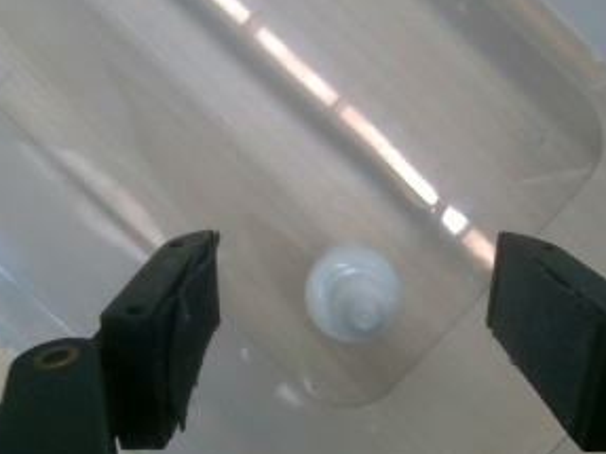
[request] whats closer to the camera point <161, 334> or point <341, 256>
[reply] Point <161, 334>.
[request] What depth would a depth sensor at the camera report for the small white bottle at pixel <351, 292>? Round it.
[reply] 20 cm.
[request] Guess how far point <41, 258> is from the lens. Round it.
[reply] 20 cm.
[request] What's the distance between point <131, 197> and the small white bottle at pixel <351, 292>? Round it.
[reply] 10 cm.
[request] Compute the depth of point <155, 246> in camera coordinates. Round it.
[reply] 20 cm.
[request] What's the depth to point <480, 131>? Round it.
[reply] 20 cm.
